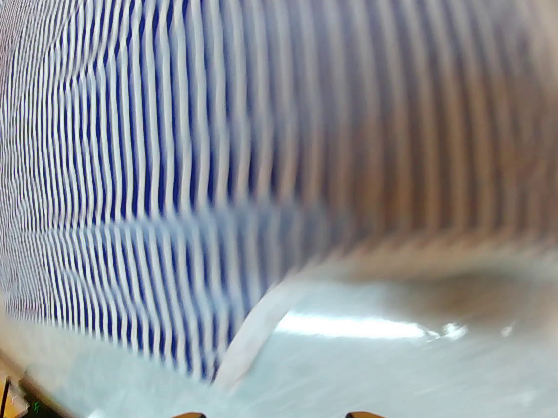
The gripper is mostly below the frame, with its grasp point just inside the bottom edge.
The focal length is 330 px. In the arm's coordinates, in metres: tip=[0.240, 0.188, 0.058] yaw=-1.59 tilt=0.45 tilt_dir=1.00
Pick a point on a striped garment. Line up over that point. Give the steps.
Striped garment: at (182, 143)
Spot straight below the gripper: (316, 341)
Gap right in the image ~ -0.062 m
Gap up in the image ~ 0.082 m
Image right, in the arm's axes = (cos(yaw), sin(yaw)) = (cos(-1.59), sin(-1.59)) = (-0.019, -1.000)
Image up, in the arm's axes = (-sin(yaw), cos(yaw)) = (1.000, -0.019)
Move = gap right * image right + gap up * image up = -0.062 * (-0.019, -1.000) + 0.082 * (1.000, -0.019) = (0.083, 0.060) m
Target = tip + move = (0.240, 0.188) + (0.083, 0.060) = (0.323, 0.248) m
Length of the move = sqrt(0.083**2 + 0.060**2) = 0.102 m
Lined up before the move (within 0.02 m)? 0.102 >= 0.02, so no
